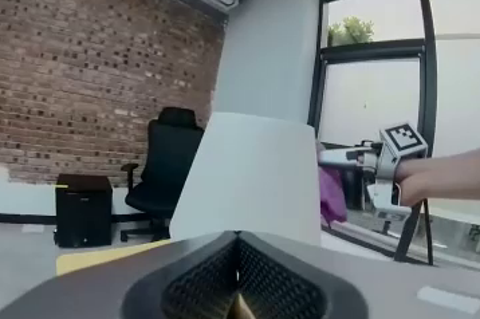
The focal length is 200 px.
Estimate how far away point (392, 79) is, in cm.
127.5
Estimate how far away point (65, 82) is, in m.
1.39
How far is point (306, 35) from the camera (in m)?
1.62
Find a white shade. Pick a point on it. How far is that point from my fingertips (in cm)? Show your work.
Where the fingertips would meet: at (247, 224), depth ≈ 11.0 cm
White shade: at (254, 174), depth ≈ 20.5 cm
Ahead = object depth − fingertip depth = 20.5 − 11.0 = 9.5 cm
Right of the fingertips ≈ 1.3 cm
Down from the fingertips ≈ -0.8 cm
Total distance = √(ahead² + right² + down²) = √(9.5² + 1.3² + (-0.8)²) = 9.6 cm
